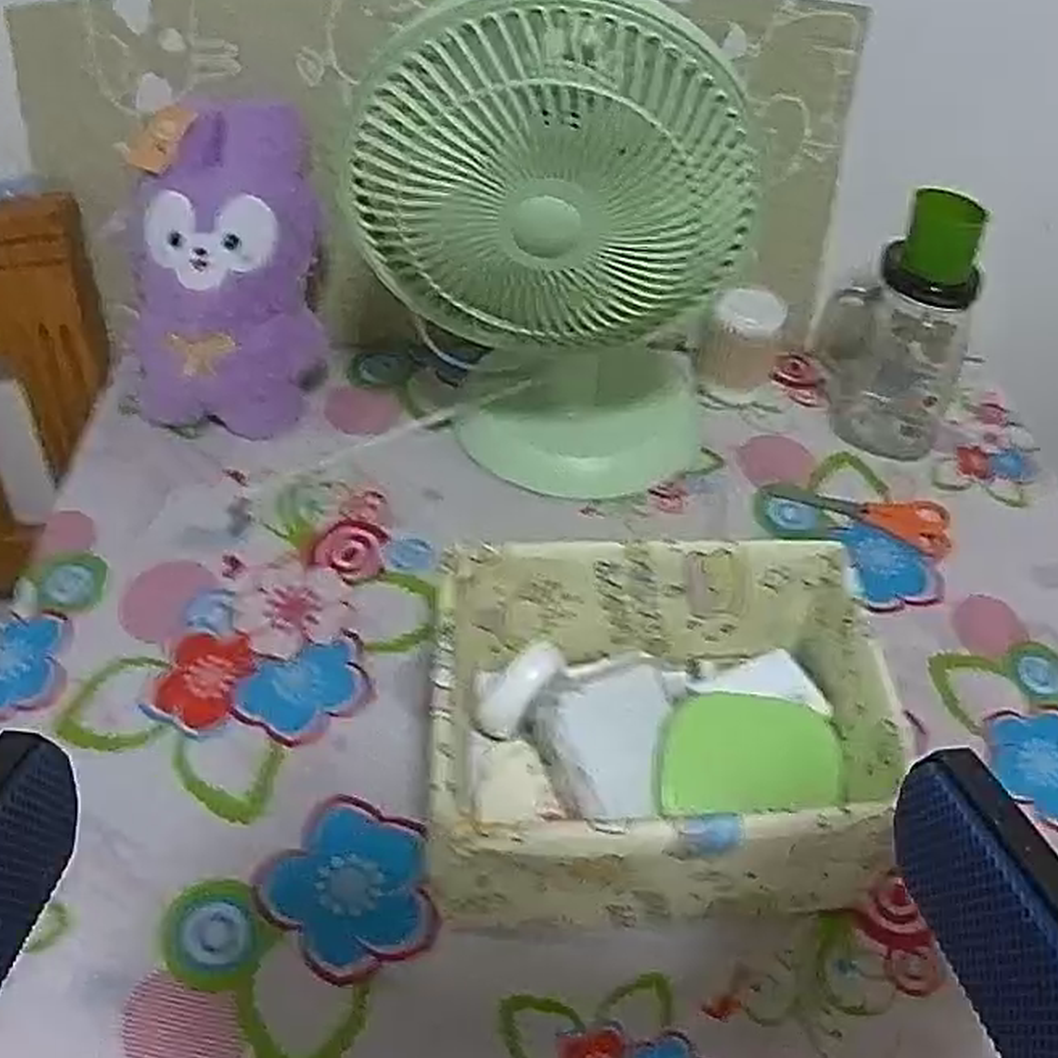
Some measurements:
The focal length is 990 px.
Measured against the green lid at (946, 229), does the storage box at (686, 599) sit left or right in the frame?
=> left
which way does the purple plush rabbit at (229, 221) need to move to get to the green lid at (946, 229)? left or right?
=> right
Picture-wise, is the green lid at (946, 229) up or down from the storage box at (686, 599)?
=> up
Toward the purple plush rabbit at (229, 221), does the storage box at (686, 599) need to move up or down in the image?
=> up
